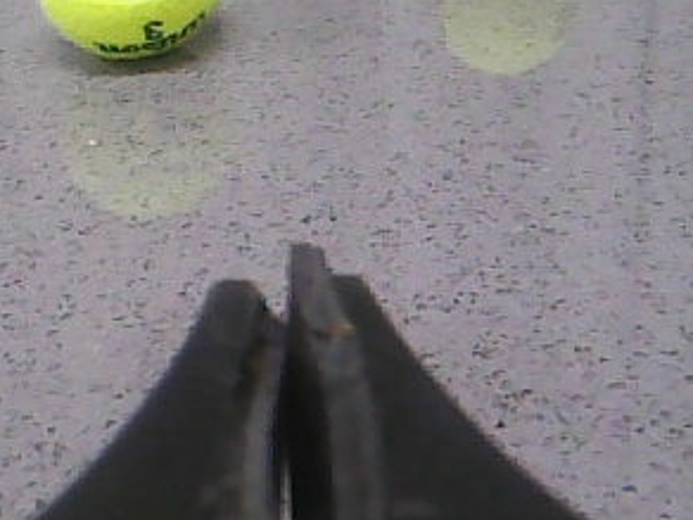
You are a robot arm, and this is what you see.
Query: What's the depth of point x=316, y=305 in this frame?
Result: 4.1 inches
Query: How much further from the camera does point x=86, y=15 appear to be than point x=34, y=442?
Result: 5.8 inches
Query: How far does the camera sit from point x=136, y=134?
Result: 14.7 inches
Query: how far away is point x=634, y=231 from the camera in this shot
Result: 11.8 inches
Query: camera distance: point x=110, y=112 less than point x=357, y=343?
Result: nope
